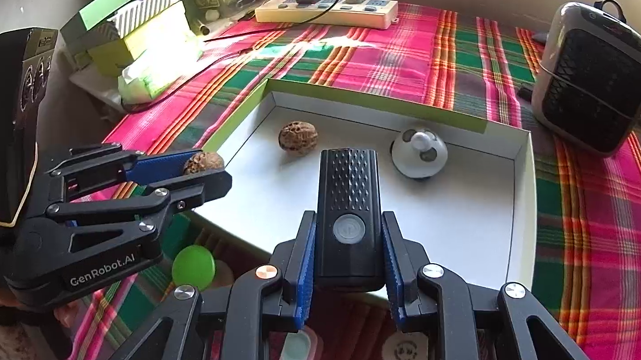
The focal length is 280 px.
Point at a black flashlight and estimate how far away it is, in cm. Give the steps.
Location: (348, 208)
Endpoints: (316, 218), (381, 220)
Apparent span = √((381 − 316)² + (220 − 218)²) = 65 px
Actual span ≈ 2.7 cm
Distance from the camera = focal length × actual span / apparent span = 280 × 2.7 / 65 = 11.6 cm
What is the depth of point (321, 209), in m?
0.11
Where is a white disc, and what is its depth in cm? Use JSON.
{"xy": [404, 351], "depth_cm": 11.3}
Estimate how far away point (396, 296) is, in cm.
7.3
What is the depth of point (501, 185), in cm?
19.0
